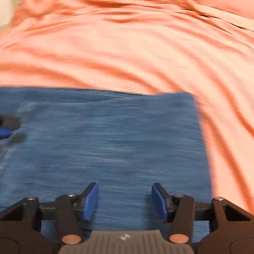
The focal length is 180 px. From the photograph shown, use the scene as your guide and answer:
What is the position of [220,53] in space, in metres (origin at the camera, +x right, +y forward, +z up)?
(0.246, 0.411, 0.201)

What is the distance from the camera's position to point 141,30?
19.80 inches

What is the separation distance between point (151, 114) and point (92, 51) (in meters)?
0.256

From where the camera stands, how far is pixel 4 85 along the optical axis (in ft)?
1.155

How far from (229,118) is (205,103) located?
0.157 feet

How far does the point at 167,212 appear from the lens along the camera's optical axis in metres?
0.087

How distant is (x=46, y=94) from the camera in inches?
11.92

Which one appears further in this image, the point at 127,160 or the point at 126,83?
the point at 126,83

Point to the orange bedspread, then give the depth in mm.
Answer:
[177, 39], 453 mm

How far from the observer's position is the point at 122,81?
0.327m

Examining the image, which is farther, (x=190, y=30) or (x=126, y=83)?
(x=190, y=30)

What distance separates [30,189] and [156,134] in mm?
177

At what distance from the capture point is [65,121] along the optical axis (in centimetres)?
26.5

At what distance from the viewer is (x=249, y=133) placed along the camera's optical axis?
0.240 m

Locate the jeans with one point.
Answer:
(104, 144)

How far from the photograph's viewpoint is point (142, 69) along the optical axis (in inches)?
13.74

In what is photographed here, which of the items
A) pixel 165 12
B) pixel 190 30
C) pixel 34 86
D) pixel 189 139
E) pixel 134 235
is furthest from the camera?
pixel 165 12

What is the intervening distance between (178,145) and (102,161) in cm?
9.7

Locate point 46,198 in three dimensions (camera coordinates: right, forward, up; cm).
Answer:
(-9.4, 18.4, -8.1)
